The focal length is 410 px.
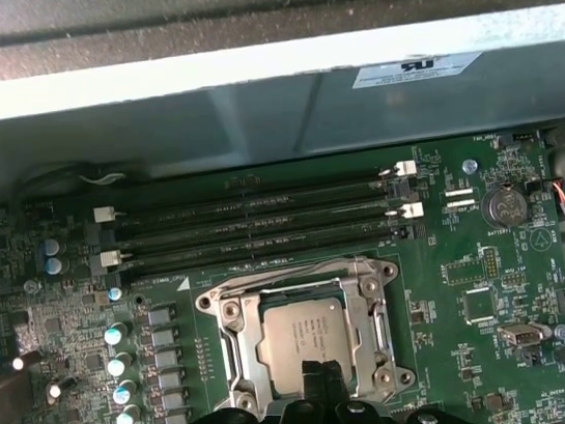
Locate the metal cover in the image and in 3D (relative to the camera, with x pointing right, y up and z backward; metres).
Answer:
[365,319], at (0.041, -0.053, -0.200)

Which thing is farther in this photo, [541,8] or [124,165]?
[124,165]

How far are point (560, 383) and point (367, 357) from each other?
108 mm

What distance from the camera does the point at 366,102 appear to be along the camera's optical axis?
12.8 centimetres

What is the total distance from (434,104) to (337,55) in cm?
9.4

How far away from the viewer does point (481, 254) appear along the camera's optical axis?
8.29 inches

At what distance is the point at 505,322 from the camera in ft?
0.688

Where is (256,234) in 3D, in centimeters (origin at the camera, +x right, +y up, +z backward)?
(-1.3, -1.1, -20.4)

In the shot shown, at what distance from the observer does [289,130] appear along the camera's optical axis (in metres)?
0.148

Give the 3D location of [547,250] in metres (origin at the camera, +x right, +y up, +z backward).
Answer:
(0.142, -0.021, -0.212)

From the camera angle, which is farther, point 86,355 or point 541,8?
point 86,355

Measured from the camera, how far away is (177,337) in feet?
0.668

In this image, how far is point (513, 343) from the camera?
0.650 feet

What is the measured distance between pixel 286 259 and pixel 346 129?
7.6cm

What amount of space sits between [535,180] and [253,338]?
0.169m

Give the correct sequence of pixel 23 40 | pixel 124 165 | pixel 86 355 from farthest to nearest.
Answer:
pixel 86 355 → pixel 124 165 → pixel 23 40

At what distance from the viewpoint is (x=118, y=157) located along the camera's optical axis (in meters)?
0.165

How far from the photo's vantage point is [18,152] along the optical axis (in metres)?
0.137

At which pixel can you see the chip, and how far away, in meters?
(306, 340), 0.198 meters
